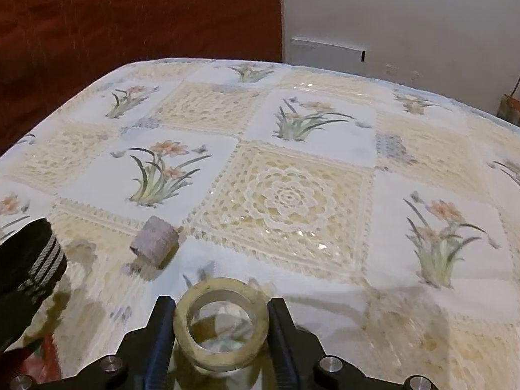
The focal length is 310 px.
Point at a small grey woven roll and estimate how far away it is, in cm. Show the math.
Pixel: (155, 241)
Opposite edges: (142, 258), (168, 223)
Apparent size = √((168 - 142)² + (258 - 223)²) = 44 px
Actual size ≈ 2.3 cm
Distance from the camera = focal length × actual size / apparent size = 310 × 2.3 / 44 = 16.2 cm
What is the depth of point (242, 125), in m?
0.248
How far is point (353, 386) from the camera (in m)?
0.067
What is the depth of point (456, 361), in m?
0.105
